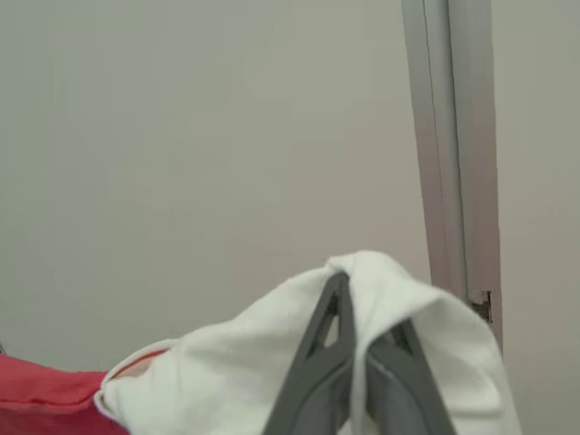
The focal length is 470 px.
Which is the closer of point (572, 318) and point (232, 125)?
point (572, 318)

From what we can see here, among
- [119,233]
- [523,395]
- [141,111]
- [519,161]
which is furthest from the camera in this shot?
[119,233]

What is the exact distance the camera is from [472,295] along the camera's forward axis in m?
0.430

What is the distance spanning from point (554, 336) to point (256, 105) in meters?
0.357

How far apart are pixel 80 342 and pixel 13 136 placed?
384 mm

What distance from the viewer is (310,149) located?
0.463 metres

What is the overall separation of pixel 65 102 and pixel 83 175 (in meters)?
0.102

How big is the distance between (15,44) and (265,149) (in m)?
0.381

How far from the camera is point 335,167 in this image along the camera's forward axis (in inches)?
18.11

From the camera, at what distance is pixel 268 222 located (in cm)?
53.6

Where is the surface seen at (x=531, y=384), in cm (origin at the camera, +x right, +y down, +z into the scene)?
(23.2, 16.2, 42.9)

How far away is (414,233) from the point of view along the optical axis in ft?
1.442

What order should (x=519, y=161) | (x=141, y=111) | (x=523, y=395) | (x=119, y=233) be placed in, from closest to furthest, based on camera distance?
(x=519, y=161) → (x=523, y=395) → (x=141, y=111) → (x=119, y=233)

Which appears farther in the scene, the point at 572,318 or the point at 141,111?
the point at 141,111

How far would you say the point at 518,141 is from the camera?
35.4 centimetres

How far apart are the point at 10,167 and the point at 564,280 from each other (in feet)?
2.554

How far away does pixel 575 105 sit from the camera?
1.042ft

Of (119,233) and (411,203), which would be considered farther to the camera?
(119,233)

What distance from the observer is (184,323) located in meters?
0.699

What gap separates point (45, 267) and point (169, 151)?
0.422 meters

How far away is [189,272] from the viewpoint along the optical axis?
64.7cm

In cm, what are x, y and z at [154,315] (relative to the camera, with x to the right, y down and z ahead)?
(-19.7, 14.5, 73.2)

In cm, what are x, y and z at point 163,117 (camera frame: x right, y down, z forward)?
(-14.2, -11.4, 55.3)
